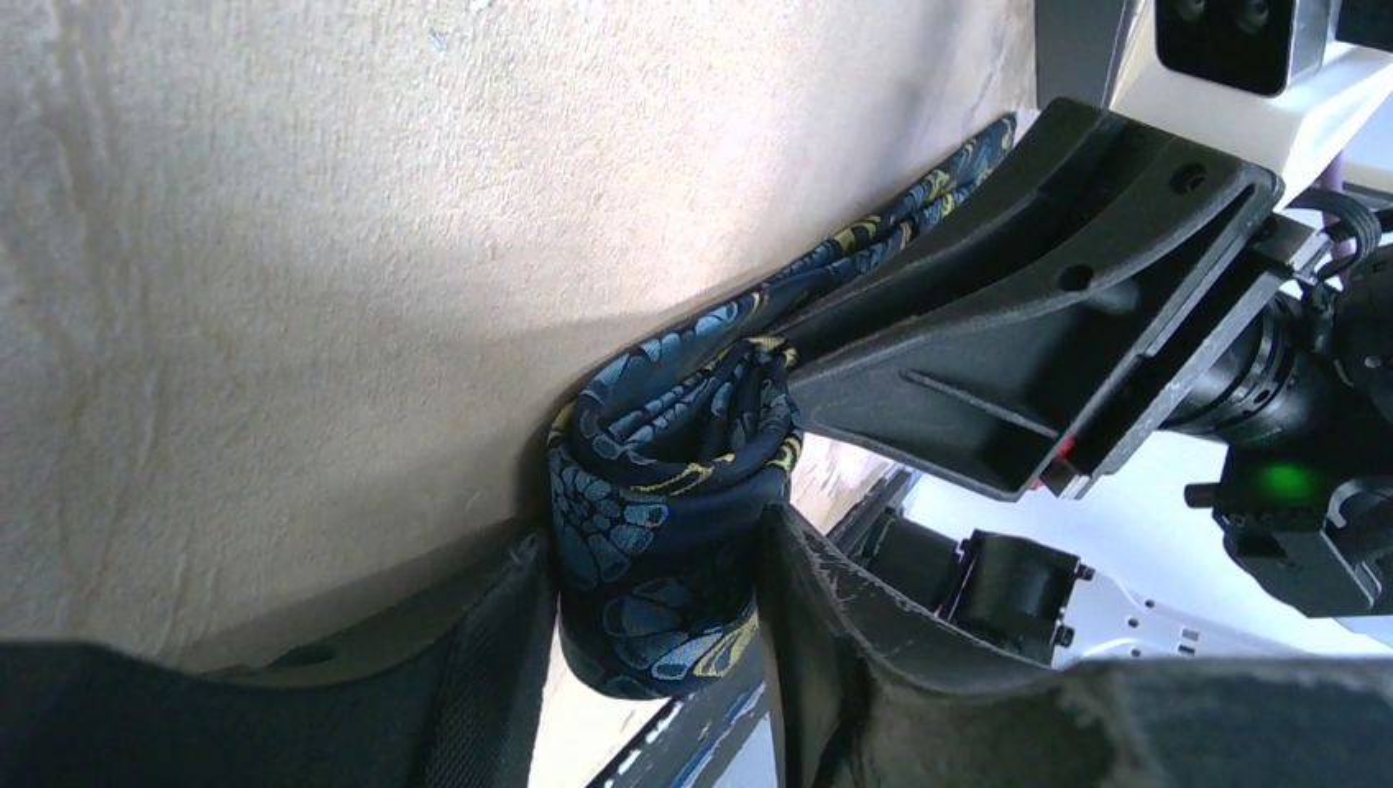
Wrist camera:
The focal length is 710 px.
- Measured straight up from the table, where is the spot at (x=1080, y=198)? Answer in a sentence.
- It's 6.8 centimeters up.
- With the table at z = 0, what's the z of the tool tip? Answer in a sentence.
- The tips are 2.1 centimeters up.
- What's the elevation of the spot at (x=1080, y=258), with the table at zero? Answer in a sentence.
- It's 7.4 centimeters up.
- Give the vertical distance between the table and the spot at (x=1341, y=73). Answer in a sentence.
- Its height is 11.3 centimeters.
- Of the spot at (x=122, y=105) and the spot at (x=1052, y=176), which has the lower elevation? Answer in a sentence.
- It's the spot at (x=122, y=105).
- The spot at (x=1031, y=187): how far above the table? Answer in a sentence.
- It's 5.5 centimeters up.
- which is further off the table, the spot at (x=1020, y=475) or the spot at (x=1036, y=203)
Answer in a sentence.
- It's the spot at (x=1020, y=475).
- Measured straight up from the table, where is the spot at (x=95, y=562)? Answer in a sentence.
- Its height is 0.0 centimeters.
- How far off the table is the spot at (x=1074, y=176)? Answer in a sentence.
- Its height is 6.4 centimeters.
